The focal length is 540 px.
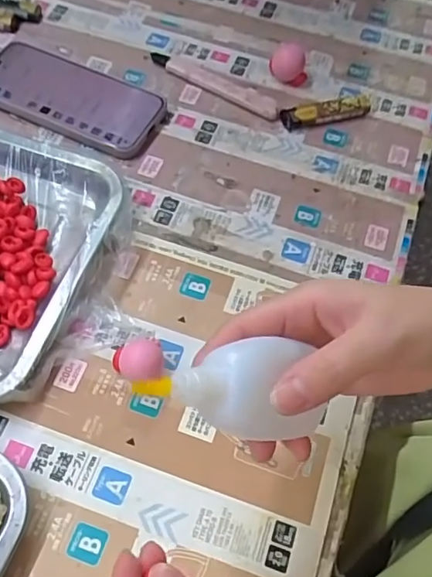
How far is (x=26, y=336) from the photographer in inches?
14.17

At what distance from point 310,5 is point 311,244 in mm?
319

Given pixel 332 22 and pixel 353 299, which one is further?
pixel 332 22

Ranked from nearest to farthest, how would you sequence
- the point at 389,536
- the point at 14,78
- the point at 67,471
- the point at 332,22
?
1. the point at 67,471
2. the point at 389,536
3. the point at 14,78
4. the point at 332,22

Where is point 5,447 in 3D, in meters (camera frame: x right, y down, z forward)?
(-0.132, 0.099, 0.317)

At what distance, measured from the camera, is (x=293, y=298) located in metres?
0.246

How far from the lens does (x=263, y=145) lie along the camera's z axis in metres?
0.492

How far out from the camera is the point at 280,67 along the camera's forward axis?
20.93 inches

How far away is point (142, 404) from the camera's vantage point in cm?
34.4

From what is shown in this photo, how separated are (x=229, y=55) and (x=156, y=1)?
110 mm

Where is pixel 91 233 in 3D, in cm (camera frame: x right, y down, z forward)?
(-8.5, -3.6, 36.6)

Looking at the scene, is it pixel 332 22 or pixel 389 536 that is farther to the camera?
pixel 332 22

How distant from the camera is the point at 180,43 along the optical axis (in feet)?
1.837

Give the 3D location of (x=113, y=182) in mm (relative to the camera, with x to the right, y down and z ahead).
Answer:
(-79, -79, 416)

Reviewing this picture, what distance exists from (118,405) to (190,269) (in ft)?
0.391

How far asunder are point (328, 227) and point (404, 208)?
69 mm

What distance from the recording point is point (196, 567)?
0.954 feet

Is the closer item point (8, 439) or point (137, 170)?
point (8, 439)

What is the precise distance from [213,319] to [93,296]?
3.42 inches

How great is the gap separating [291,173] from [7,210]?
0.233 metres

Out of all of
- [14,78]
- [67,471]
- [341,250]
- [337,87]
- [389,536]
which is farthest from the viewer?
[337,87]

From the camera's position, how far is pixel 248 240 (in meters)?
0.430

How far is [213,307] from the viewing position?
391 mm
